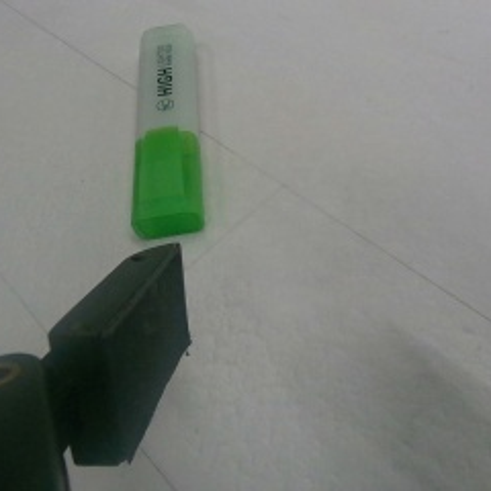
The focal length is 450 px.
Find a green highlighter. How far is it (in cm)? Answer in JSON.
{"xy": [166, 189], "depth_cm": 15.3}
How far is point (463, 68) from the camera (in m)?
0.21
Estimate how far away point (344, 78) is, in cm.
20.6
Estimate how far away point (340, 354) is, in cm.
13.4
